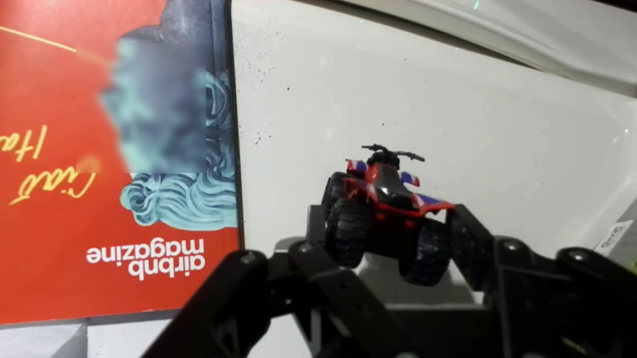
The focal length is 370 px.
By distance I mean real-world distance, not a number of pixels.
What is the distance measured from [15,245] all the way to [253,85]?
16.4cm

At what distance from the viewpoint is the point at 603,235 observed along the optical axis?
0.777 ft

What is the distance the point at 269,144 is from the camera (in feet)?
0.759

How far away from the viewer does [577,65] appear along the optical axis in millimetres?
268

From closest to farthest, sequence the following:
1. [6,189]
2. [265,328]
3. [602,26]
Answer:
[265,328] < [6,189] < [602,26]

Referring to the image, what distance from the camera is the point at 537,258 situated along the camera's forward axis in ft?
0.409

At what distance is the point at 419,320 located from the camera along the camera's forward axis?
0.091 metres

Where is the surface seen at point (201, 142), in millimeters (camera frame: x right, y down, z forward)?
(-71, -23, 219)

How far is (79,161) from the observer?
0.213 meters

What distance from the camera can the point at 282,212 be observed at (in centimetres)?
22.8

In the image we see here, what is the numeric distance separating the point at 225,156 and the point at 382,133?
10.0 cm

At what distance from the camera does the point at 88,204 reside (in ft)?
0.691

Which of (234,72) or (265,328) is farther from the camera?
(234,72)

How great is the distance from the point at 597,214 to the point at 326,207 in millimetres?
195

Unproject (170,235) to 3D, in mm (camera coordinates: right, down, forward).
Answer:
(-87, 32, 211)

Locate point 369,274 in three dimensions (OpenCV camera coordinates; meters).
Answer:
(0.030, 0.058, 0.227)

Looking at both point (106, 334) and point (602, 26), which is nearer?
point (106, 334)

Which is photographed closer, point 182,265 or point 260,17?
point 182,265

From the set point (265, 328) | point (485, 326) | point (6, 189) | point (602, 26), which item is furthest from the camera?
point (602, 26)

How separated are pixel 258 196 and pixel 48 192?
11.9 cm

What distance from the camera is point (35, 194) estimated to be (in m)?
0.209

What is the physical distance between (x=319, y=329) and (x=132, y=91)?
0.617ft

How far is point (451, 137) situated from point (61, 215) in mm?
241
